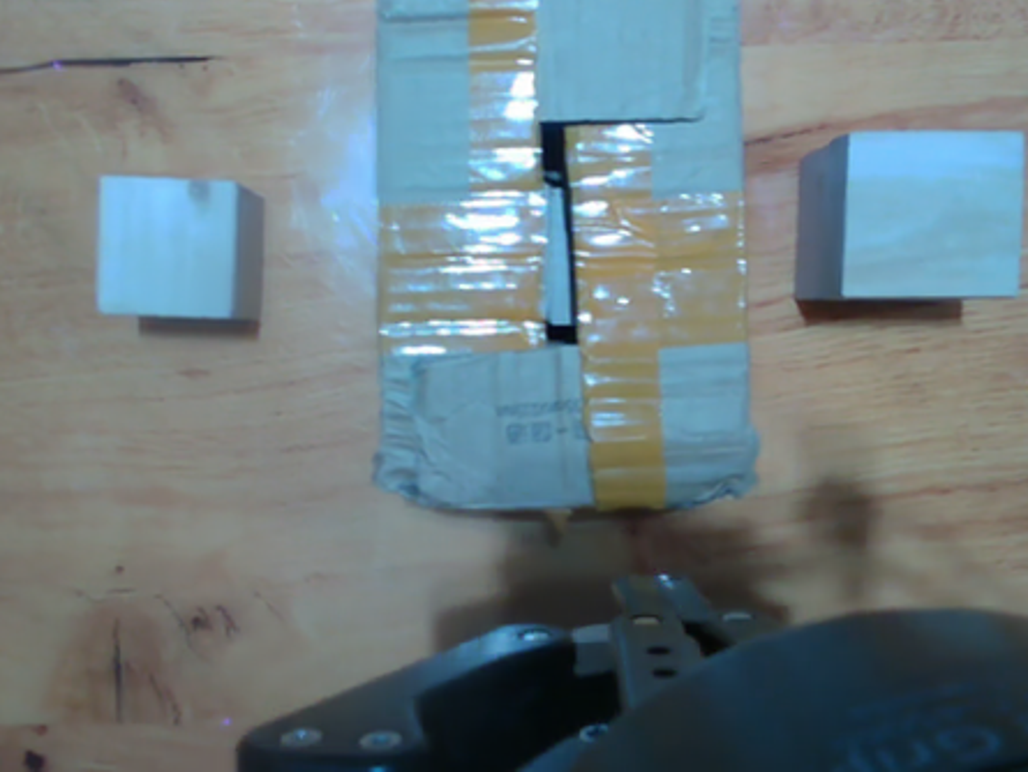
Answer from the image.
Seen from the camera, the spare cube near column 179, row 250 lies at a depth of 0.381 m.
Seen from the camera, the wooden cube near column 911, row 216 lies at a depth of 0.365 m.
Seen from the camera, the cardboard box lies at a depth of 0.315 m.
